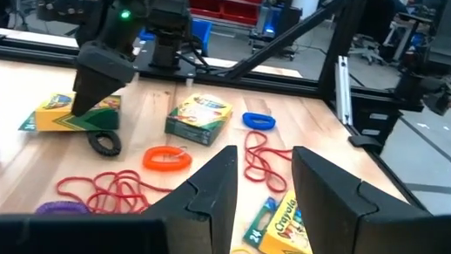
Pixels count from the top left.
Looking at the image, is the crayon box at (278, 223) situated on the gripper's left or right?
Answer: Right, I think.
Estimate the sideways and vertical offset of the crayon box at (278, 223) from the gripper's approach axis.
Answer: Shift 1 in to the right and 6 in down.
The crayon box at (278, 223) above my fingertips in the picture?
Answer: No.
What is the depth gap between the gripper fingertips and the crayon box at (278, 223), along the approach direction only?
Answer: 5 in in the pointing direction.
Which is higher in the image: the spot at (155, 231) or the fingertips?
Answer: The fingertips are higher in the image.
